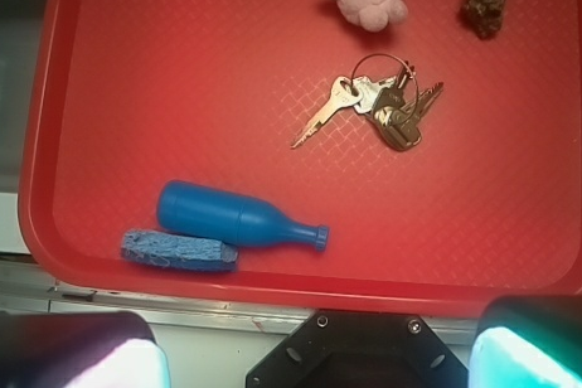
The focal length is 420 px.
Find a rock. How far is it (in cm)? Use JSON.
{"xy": [483, 6], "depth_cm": 29.7}
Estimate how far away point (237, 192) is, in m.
0.301
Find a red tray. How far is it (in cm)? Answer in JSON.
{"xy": [175, 64], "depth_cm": 31.2}
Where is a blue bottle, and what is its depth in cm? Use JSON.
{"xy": [238, 218], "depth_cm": 27.6}
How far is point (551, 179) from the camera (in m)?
0.297
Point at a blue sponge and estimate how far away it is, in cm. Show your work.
Location: (178, 248)
Edge pixels: (121, 243), (236, 261)
Size in pixels = sqrt((236 - 121)**2 + (261 - 243)**2) = 116 px
Actual size ~ 7.9 cm
Distance from the camera = focal length * actual size / size in pixels = 420 * 7.9 / 116 = 28.6 cm
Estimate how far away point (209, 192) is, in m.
0.284
